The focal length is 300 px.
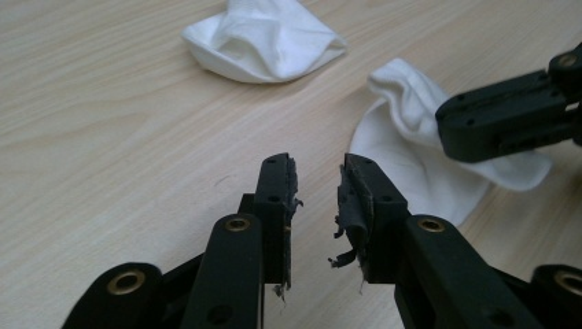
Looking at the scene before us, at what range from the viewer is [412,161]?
169mm

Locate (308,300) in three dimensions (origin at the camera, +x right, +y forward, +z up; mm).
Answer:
(7, 127, -58)

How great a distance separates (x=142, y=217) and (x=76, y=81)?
9.9 centimetres

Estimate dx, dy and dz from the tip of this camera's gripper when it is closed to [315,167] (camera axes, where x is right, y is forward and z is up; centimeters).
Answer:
(0.3, 4.8, 0.6)

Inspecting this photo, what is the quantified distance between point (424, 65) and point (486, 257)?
5.56 inches

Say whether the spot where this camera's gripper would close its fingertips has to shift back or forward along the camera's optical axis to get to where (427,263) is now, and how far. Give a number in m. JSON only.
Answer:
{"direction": "back", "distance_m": 0.057}

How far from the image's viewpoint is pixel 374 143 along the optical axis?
17.3 cm

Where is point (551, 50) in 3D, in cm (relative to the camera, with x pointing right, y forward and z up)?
(22.3, 25.4, 9.9)

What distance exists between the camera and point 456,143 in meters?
0.12

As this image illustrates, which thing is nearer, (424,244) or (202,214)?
(424,244)

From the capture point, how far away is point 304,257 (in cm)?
13.7

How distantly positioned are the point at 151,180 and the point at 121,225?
0.082 feet

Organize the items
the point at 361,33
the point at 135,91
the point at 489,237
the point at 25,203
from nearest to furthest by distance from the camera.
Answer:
the point at 25,203 < the point at 489,237 < the point at 135,91 < the point at 361,33

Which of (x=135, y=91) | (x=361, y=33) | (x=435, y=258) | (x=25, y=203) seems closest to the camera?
(x=435, y=258)

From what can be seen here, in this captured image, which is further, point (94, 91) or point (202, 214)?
point (94, 91)

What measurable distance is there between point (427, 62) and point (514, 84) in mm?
118

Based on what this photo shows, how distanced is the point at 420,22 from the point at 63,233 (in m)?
0.28

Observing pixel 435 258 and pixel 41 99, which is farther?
pixel 41 99

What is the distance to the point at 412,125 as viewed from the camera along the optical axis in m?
0.14

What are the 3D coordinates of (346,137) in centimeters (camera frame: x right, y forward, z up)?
(3.3, 17.6, 1.6)

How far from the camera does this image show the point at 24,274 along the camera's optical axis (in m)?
0.12

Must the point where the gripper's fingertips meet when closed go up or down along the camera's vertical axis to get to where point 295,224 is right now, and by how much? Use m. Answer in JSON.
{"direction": "down", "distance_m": 0.021}

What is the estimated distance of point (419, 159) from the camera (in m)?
0.17

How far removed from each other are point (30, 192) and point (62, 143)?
1.11 inches

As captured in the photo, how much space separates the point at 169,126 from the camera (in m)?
0.16

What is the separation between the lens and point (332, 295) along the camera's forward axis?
13.0 cm

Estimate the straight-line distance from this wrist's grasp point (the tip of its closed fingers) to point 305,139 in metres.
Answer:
0.06
